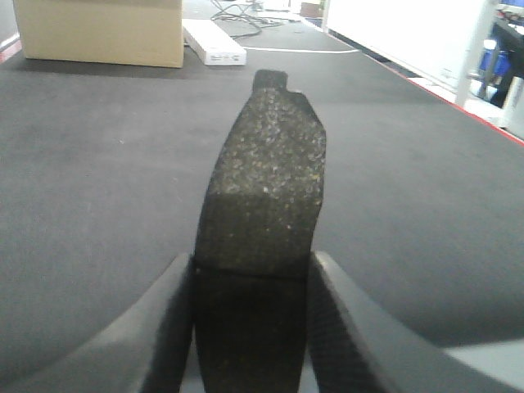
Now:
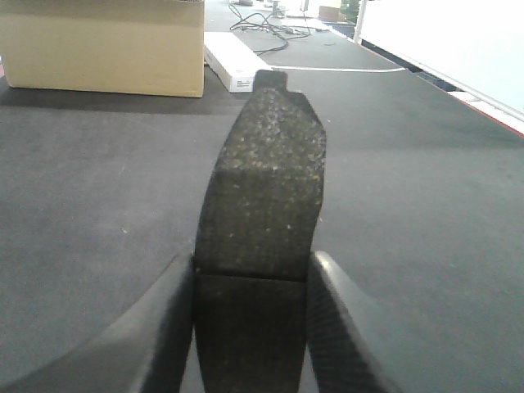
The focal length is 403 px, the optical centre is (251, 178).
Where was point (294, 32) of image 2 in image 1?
[268, 22]
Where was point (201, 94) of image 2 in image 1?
[180, 65]
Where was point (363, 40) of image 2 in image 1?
[329, 29]
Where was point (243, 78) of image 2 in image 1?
[216, 53]
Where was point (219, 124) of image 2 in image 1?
[194, 86]
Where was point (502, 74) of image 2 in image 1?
[428, 50]
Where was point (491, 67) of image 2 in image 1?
[421, 45]
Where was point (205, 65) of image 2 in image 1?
[186, 45]
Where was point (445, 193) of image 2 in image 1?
[359, 129]
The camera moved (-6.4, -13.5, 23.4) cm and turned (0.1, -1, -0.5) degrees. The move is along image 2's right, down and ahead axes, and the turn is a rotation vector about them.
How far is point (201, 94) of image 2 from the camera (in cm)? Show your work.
Same point in image 1: (180, 65)
Lens distortion: small
With the camera's turn undone = (180, 65) rotated by (-0.1, 1, 0.5) degrees = (188, 66)
Shift in y = 66 - 94 = -28 px
Pixels from centre = 66 - 178 = -112 px
Depth = (focal length * move down - pixels from centre * move ahead) / shift = (403 * (-13.5) - (-112) * 23.4) / (-28) = (-5440.5 - (-2620.8)) / (-28) = -2819.7 / (-28) = 100.7 cm
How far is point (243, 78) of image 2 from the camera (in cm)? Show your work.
Same point in image 1: (216, 53)
Lens distortion: small
With the camera's turn undone = (216, 53) rotated by (-0.1, 1, 0.5) degrees = (224, 54)
Shift in y = 54 - 78 = -24 px
Pixels from centre = 54 - 178 = -124 px
Depth = (focal length * move down - pixels from centre * move ahead) / shift = (403 * (-13.5) - (-124) * 23.4) / (-24) = (-5440.5 - (-2901.6)) / (-24) = -2538.9 / (-24) = 105.8 cm
